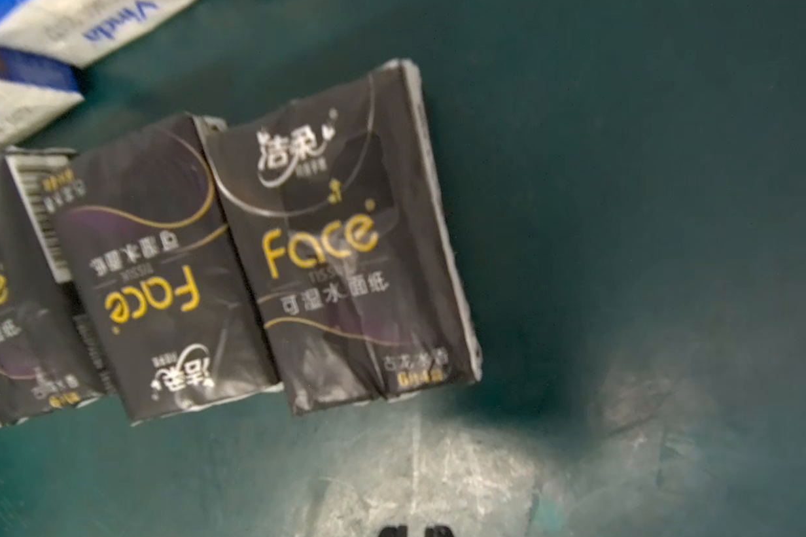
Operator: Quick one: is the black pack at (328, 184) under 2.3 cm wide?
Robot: Nope
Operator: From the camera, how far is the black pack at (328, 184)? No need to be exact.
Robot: Around 9 cm
